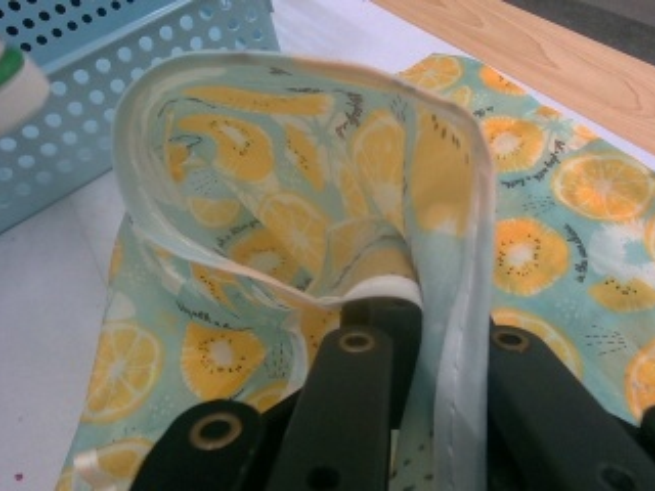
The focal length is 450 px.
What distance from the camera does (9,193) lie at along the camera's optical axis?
12.16 inches

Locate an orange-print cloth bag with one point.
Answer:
(342, 174)

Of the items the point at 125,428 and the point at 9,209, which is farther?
the point at 9,209

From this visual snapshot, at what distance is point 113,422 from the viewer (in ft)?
0.723

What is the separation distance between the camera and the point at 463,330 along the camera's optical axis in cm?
7.3

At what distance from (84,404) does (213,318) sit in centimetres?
7.4

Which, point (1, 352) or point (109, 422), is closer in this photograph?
point (109, 422)

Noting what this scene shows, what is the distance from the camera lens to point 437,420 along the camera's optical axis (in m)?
0.069

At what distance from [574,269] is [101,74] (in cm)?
30.2

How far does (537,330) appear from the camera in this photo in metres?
0.204

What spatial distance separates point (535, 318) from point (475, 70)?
7.38 inches

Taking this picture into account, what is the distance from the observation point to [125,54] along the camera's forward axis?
292 millimetres

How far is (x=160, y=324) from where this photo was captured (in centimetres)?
23.6

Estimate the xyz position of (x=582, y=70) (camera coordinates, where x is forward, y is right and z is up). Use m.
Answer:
(0.325, 0.196, 0.135)

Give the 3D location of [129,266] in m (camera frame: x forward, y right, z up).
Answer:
(0.242, -0.103, -0.011)

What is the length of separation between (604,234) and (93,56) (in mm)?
313

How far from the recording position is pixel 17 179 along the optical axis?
30.6 cm

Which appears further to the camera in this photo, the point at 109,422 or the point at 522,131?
the point at 522,131
